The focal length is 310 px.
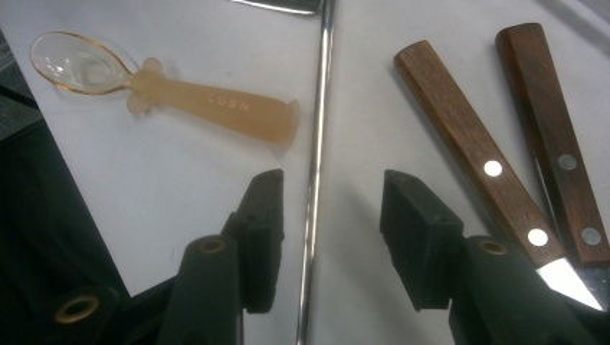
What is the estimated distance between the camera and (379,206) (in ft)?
0.415

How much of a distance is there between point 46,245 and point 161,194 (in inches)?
4.62

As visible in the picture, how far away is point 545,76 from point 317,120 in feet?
0.301

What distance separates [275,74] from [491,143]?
0.096 meters

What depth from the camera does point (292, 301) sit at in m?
0.121

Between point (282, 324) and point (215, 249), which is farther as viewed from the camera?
point (282, 324)

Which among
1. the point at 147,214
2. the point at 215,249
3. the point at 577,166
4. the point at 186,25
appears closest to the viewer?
the point at 215,249

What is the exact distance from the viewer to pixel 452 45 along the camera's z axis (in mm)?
140

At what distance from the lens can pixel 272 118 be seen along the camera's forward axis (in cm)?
12.5

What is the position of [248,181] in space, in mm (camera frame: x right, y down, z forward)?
(-24, 3, 135)

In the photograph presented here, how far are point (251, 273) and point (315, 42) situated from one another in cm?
11.6

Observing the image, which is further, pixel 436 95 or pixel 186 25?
pixel 186 25

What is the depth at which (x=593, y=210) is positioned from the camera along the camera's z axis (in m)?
0.108

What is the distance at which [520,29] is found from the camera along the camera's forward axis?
0.418ft

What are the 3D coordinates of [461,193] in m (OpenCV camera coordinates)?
(0.063, 0.008, 0.124)

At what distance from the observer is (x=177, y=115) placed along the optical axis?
0.147 metres

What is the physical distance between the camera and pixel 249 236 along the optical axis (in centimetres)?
7.2
